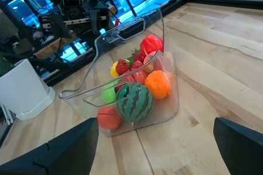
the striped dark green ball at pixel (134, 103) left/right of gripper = left
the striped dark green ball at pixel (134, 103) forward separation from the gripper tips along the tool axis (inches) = 7
